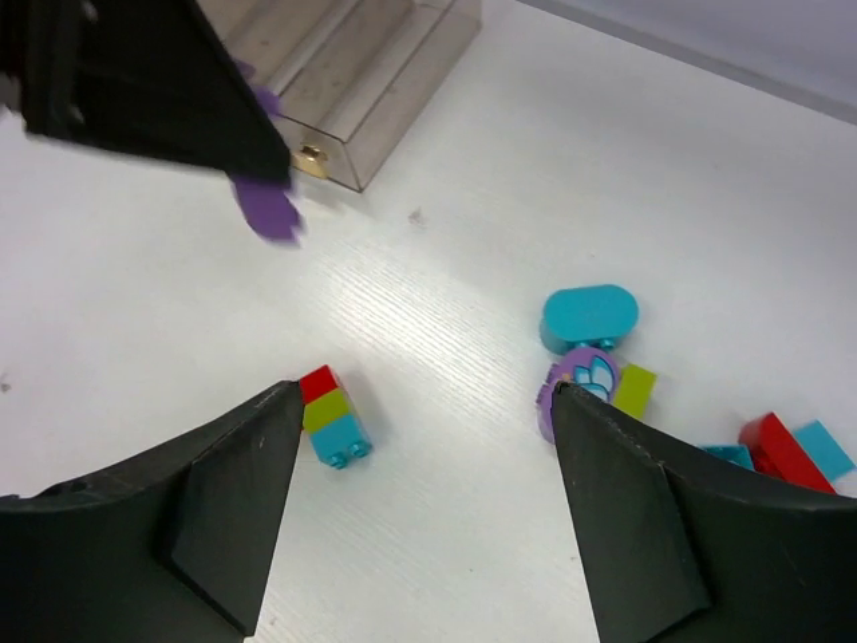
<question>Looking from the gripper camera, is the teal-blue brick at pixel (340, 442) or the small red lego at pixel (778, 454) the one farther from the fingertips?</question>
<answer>The small red lego</answer>
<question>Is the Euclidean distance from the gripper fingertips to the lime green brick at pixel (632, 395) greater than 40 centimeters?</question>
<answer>No</answer>
